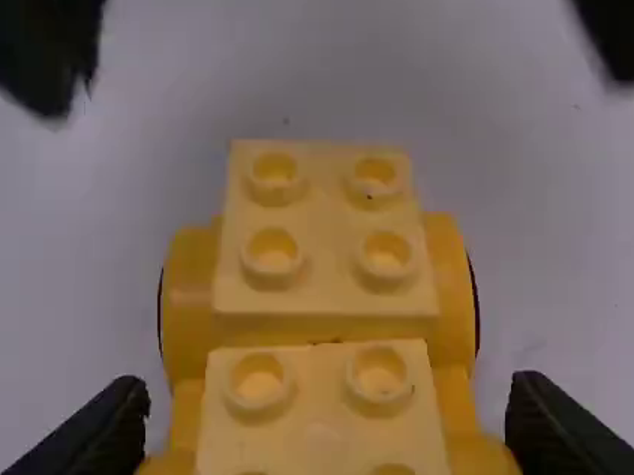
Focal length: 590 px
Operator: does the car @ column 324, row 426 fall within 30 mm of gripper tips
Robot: yes
